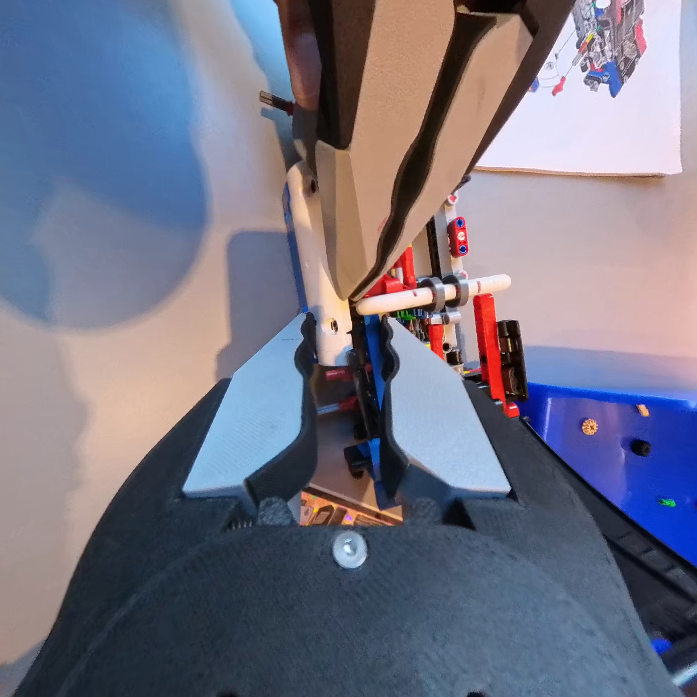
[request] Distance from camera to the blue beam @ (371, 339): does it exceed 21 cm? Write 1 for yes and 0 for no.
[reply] 0
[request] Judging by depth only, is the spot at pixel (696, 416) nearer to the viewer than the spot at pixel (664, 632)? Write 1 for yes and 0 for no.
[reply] 0
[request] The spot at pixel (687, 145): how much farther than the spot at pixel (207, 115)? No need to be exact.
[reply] 7 cm more distance.
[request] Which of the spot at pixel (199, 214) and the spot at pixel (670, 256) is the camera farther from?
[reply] I think the spot at pixel (670, 256).
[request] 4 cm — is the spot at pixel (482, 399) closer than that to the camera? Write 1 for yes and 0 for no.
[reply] 0
